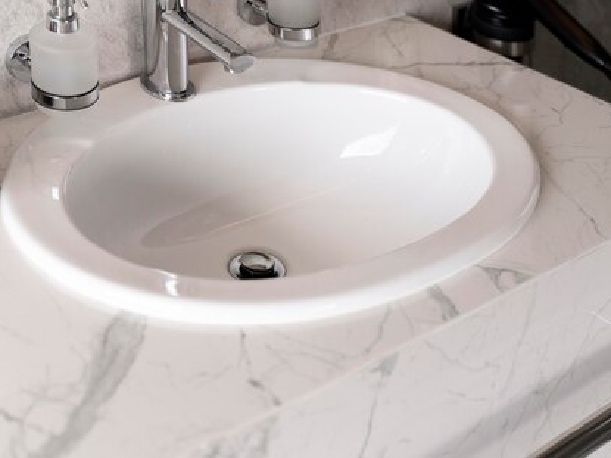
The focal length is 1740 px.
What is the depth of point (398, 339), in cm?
154.9
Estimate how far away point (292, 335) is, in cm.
155.1
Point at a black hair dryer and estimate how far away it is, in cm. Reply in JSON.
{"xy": [521, 11], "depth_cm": 210.9}
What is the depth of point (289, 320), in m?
1.562
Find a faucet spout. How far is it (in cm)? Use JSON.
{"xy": [178, 25], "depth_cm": 184.1}
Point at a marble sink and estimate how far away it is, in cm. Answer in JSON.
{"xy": [267, 192], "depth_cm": 193.1}
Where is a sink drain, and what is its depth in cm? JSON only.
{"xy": [256, 265], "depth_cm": 183.5}
